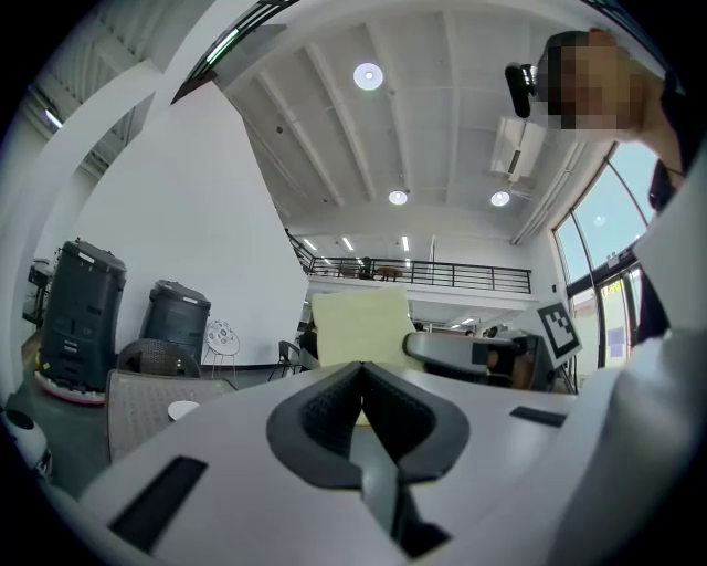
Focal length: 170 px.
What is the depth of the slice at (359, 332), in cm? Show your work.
Real span ≈ 9.8 cm
Opposite edges: (317, 337), (413, 327)
Span in pixels = √((413 - 317)² + (337 - 327)²) = 97 px
Depth = focal length × real span / span in pixels = 170 × 9.8 / 97 = 17.2 cm
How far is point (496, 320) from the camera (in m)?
5.129
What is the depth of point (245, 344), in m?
2.350
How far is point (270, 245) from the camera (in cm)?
275.6
